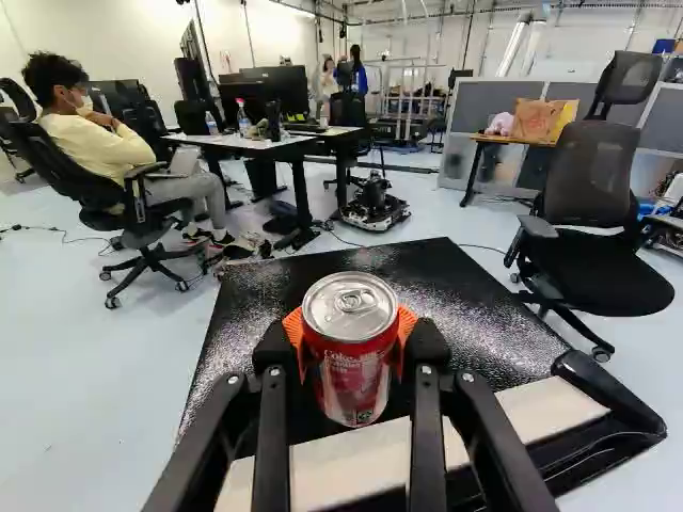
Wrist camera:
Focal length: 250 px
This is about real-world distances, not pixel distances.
Question: How far do you reckon the spot at <310, 337> is from the spot at <639, 354>?
Answer: 189.2cm

Question: what is the distance from camera to the spot at <639, 354> minus the distance to the spot at <310, 337>
Answer: 109.9cm

Question: Is the distance from the camera to the spot at <221, 325> smaller than the distance from the camera to the spot at <580, 427>? Return a boolean.
Answer: False

